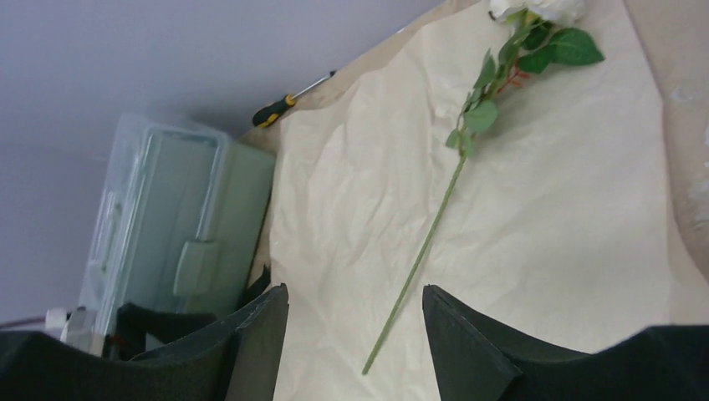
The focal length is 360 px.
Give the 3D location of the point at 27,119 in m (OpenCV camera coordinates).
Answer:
(-0.595, -0.153, 0.640)

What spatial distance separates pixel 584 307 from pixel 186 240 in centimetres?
52.4

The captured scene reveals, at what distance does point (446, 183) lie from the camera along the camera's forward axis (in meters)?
0.405

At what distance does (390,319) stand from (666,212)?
289 millimetres

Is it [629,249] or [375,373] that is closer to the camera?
[629,249]

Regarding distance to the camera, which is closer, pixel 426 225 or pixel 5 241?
pixel 426 225

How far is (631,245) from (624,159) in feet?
0.229

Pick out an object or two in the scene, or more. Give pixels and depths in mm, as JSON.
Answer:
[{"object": "paper", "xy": [568, 209], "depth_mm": 320}]

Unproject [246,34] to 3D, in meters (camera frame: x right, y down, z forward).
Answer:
(-0.155, -0.230, 0.487)

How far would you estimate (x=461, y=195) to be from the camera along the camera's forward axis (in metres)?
0.392

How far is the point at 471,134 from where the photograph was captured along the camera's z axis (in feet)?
1.181

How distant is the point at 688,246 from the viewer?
26.5 cm

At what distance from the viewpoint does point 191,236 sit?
0.561 metres

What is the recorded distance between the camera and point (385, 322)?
44.0 centimetres

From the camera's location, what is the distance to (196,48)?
507 mm

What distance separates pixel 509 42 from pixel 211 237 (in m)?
0.488

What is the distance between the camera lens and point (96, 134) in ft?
2.339

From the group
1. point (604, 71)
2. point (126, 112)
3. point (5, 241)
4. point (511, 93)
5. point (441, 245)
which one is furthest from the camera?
point (5, 241)
